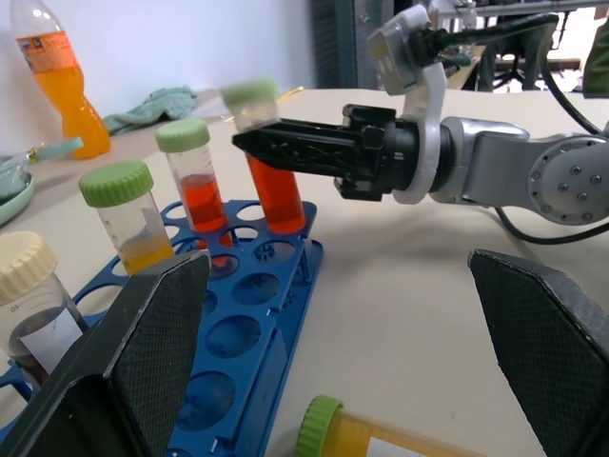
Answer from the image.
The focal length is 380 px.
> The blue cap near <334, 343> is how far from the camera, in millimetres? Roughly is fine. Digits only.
can't see any blue cap
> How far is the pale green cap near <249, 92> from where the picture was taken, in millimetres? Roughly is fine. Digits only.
224
